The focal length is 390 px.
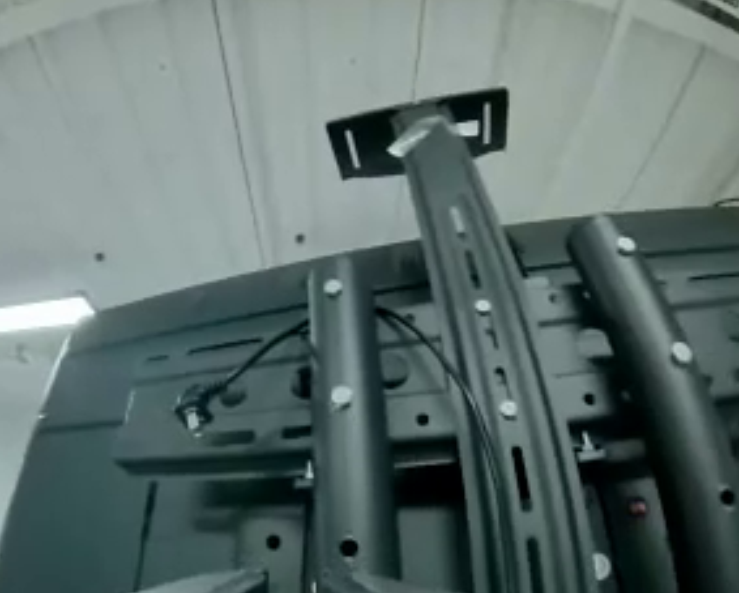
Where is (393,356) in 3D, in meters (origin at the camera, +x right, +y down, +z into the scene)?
(0.019, 0.047, 0.315)

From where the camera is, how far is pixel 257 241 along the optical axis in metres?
2.141

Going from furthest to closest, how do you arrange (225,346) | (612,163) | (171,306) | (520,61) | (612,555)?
1. (612,163)
2. (520,61)
3. (171,306)
4. (225,346)
5. (612,555)

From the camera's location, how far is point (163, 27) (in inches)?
49.86

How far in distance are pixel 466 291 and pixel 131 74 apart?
1692 mm

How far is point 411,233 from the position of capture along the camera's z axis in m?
2.220

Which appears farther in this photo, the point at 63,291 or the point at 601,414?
the point at 63,291

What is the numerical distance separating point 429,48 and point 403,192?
0.686m

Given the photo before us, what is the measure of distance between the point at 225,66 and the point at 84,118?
2.171ft

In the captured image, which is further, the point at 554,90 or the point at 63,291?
the point at 63,291

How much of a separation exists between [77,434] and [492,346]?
51.5cm

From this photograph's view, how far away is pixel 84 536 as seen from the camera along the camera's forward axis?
321mm

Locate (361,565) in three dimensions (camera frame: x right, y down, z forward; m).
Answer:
(0.000, 0.136, 0.176)

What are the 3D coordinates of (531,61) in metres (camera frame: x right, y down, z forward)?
(0.660, -0.952, 1.534)

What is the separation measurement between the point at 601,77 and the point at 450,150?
1.627m

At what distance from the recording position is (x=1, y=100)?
1.255 m

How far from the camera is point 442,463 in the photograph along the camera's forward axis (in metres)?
0.274

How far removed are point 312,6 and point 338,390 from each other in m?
1.556

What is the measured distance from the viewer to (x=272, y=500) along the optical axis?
330mm

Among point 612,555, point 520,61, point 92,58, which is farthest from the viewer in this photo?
point 520,61

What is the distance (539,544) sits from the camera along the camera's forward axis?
20.9 cm

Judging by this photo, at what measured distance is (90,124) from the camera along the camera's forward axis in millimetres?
1467

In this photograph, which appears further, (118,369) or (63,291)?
(63,291)
